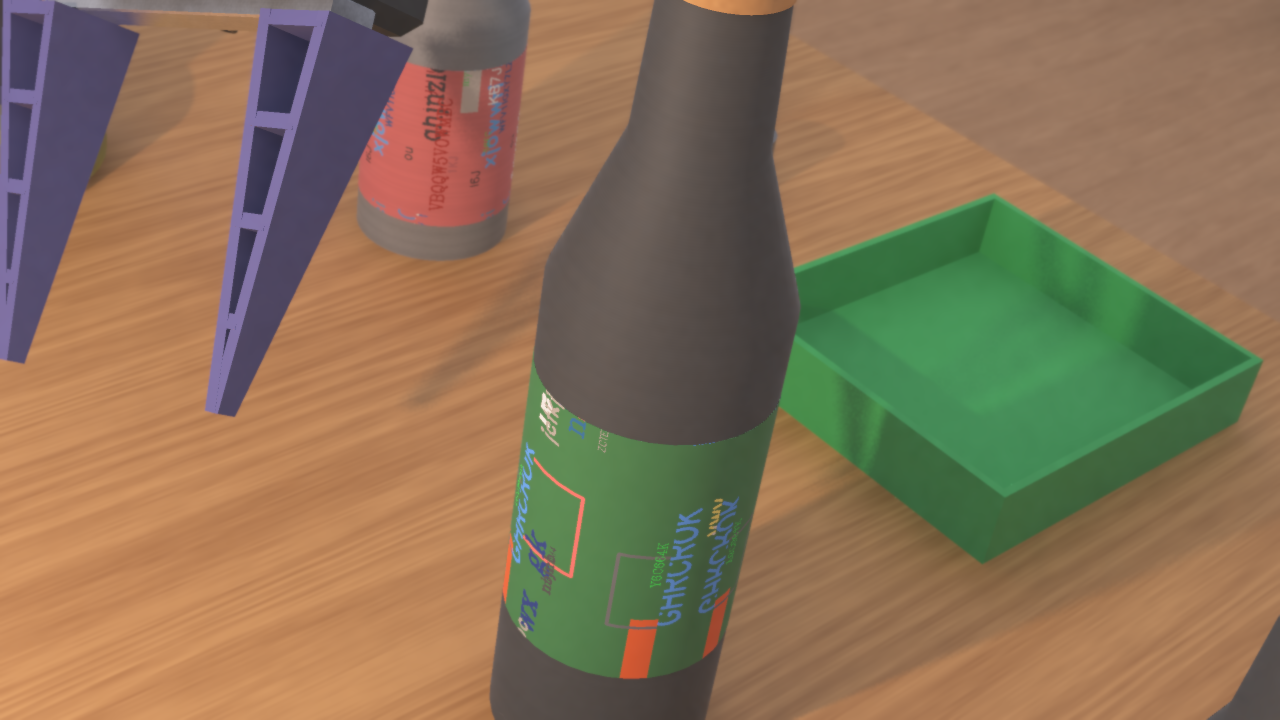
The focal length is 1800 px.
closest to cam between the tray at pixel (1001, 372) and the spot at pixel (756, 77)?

the spot at pixel (756, 77)

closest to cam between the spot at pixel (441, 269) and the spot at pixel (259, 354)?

the spot at pixel (259, 354)

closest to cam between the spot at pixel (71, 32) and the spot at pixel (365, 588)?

the spot at pixel (71, 32)

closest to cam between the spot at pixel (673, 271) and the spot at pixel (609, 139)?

the spot at pixel (673, 271)

